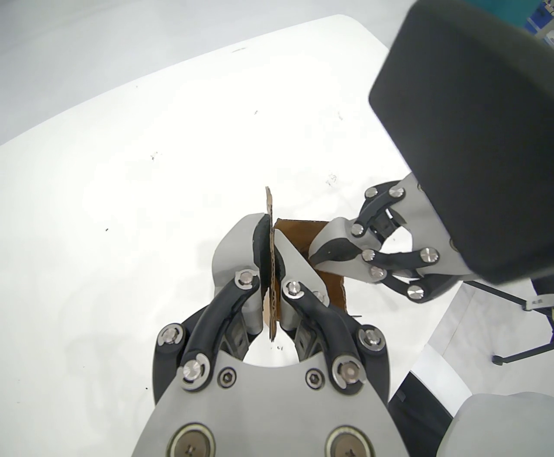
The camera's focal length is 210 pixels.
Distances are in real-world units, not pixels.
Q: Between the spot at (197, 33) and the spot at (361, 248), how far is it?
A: 1798mm
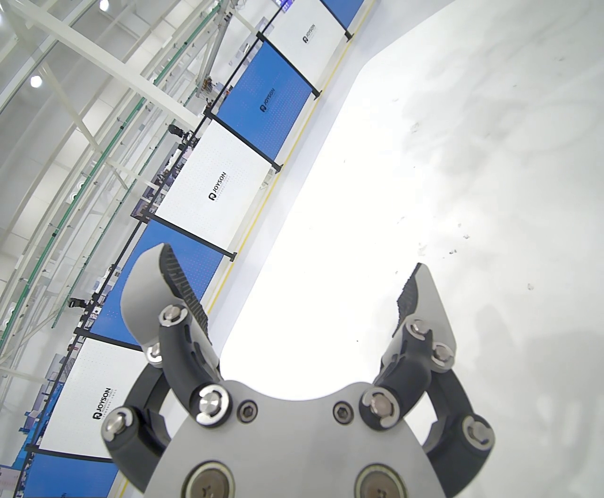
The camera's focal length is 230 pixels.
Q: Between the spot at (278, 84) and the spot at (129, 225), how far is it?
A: 3958mm
